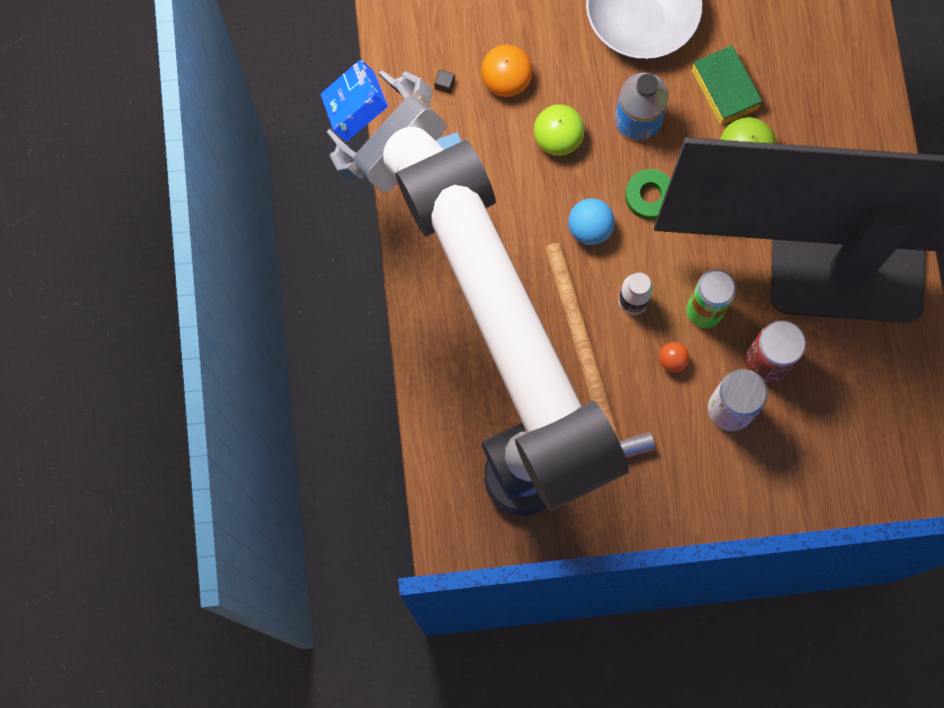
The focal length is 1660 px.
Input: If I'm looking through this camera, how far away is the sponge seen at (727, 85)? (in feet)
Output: 8.0
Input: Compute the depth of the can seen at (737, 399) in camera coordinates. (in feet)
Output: 7.3
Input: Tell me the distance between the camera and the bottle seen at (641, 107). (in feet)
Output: 7.7
